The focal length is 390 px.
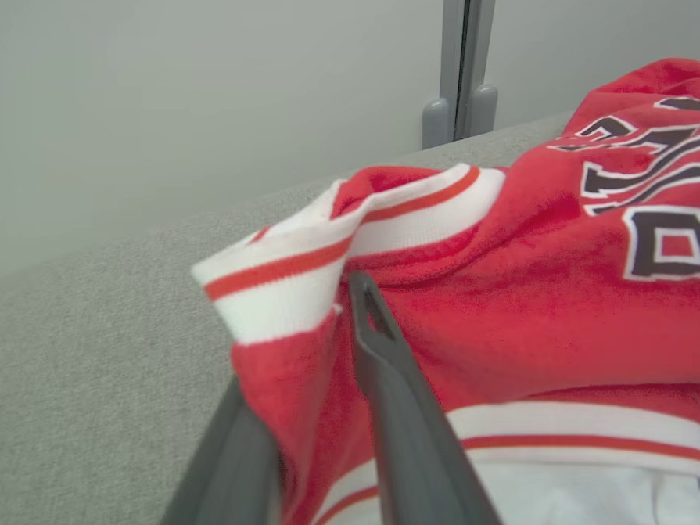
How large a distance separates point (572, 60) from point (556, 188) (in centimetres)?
53.2

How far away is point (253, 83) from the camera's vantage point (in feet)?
1.519

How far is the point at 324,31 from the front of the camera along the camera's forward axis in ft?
1.438

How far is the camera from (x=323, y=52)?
0.454 metres

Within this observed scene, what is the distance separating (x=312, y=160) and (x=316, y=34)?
16.8 centimetres

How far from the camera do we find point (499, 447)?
13.1 centimetres

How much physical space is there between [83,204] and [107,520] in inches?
20.21

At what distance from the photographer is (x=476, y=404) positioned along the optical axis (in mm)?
137

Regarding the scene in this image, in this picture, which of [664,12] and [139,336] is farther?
[664,12]

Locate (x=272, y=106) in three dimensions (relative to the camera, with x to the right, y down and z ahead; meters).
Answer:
(-0.100, -0.201, 0.490)

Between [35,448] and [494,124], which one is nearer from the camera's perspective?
[35,448]

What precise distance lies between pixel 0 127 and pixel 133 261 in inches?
14.04

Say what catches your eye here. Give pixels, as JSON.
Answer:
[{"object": "jersey", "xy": [623, 314]}]

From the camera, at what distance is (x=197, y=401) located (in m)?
0.179

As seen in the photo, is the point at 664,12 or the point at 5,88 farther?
the point at 664,12

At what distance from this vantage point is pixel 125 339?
0.214 meters

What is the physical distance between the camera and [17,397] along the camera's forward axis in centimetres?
20.3

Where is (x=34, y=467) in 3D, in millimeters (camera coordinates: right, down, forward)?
(-149, 97, 172)
